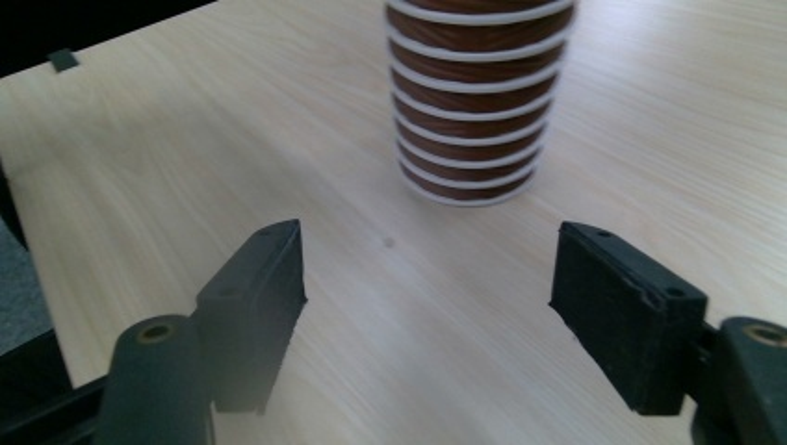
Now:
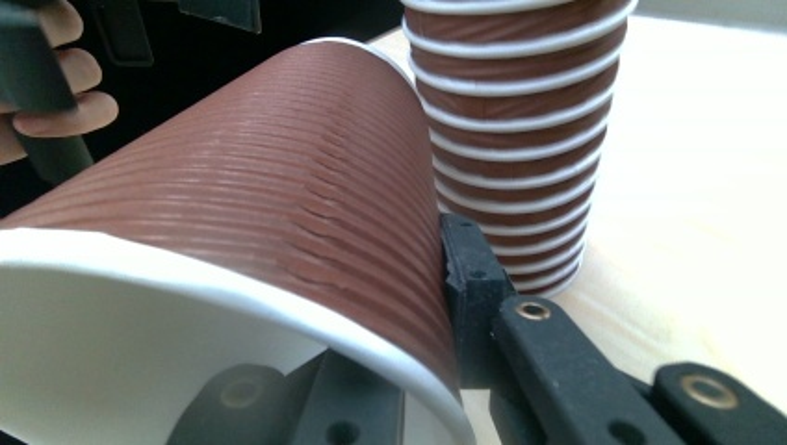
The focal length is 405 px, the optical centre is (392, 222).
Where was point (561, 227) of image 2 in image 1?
[524, 117]
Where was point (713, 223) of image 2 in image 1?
[661, 140]
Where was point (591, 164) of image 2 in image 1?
[559, 45]
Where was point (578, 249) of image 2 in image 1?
[537, 150]
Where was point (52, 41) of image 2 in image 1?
out of view
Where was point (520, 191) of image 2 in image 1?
[487, 69]
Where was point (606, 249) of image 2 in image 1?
[561, 160]
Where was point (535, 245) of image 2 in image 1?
[497, 137]
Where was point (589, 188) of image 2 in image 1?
[554, 77]
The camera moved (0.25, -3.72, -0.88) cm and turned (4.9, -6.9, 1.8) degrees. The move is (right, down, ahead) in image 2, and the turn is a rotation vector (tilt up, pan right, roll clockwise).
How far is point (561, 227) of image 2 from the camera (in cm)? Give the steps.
In image 1: (524, 117)
Lens distortion: small
Corrected for the turn = (524, 117) rotated by (-4.9, 6.9, -1.8) degrees = (574, 144)
Disparity in y = 144 - 227 = -83 px
Pixels from centre = 144 - 222 = -78 px
Depth = (focal length · move down - pixels from centre · move ahead) / disparity = (405 · (-3.72) - (-78) · (-0.88)) / (-83) = (-1506.6 - 68.64) / (-83) = -1575.24 / (-83) = 19.0 cm
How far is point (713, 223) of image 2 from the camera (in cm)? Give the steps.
In image 1: (661, 140)
Lens distortion: small
Corrected for the turn = (661, 140) rotated by (-4.9, 6.9, -1.8) degrees = (730, 160)
Disparity in y = 160 - 223 = -63 px
Pixels from centre = 160 - 222 = -62 px
Depth = (focal length · move down - pixels from centre · move ahead) / disparity = (405 · (-3.72) - (-62) · (-0.88)) / (-63) = (-1506.6 - 54.56) / (-63) = -1561.16 / (-63) = 24.8 cm
